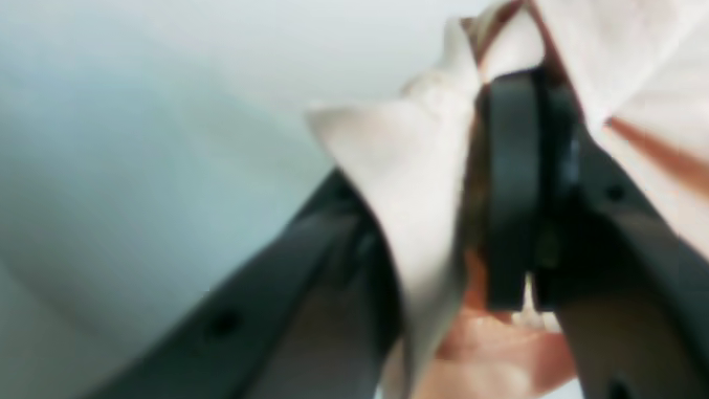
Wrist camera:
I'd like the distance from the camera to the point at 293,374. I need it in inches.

About 2.9 inches

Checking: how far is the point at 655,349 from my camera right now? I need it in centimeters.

About 6.6 centimeters

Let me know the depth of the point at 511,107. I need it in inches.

About 3.8 inches

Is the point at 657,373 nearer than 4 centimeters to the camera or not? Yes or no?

No

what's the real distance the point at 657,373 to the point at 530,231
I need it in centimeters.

About 3.4 centimeters

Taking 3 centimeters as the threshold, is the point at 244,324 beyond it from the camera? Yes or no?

Yes

